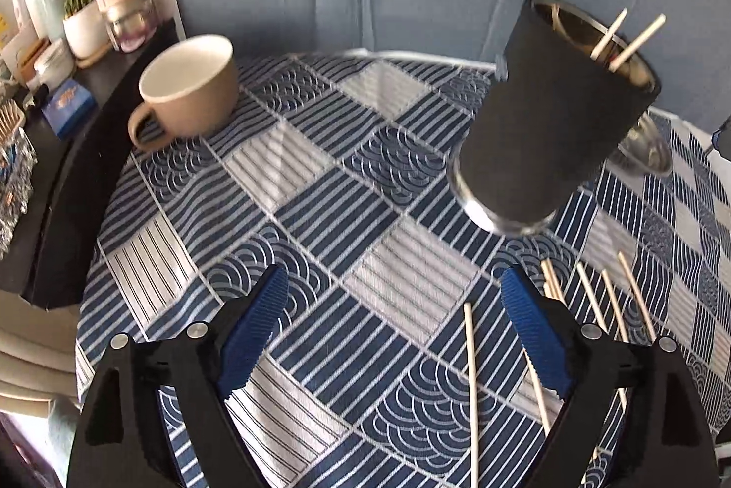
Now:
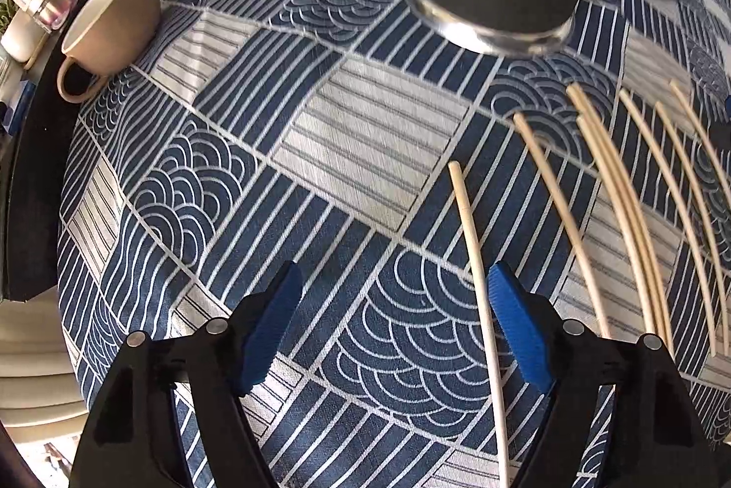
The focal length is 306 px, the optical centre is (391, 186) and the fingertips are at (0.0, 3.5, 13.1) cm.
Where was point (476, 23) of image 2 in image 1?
[491, 209]
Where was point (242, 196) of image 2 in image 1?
[317, 303]
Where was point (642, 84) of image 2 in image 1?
[596, 256]
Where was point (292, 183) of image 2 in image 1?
[358, 303]
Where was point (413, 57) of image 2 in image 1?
[448, 229]
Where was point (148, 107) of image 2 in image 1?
[223, 194]
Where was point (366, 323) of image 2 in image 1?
[397, 398]
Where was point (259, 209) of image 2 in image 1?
[331, 315]
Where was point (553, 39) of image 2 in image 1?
[539, 224]
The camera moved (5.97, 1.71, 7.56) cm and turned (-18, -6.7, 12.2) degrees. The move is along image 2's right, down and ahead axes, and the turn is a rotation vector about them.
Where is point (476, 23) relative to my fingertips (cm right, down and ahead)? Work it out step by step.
Match in image 1: (491, 209)
Lens distortion: too large to triangulate
Depth ≈ 14.8 cm
Right of the camera ≈ 4.8 cm
Down from the camera ≈ -9.1 cm
From the fingertips = (right, down, depth) - fingertips = (4.8, -9.1, 14.8) - (0.0, 3.5, 13.1) = (4.8, -12.6, 1.7) cm
Between the fingers? no
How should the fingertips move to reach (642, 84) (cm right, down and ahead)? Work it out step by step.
Match in image 1: (596, 256)
Lens distortion: too large to triangulate
Depth ≈ 14.6 cm
Right of the camera ≈ 17.1 cm
Down from the camera ≈ -7.0 cm
From the fingertips = (right, down, depth) - fingertips = (17.1, -7.0, 14.6) - (0.0, 3.5, 13.1) = (17.1, -10.5, 1.5) cm
Between the fingers? no
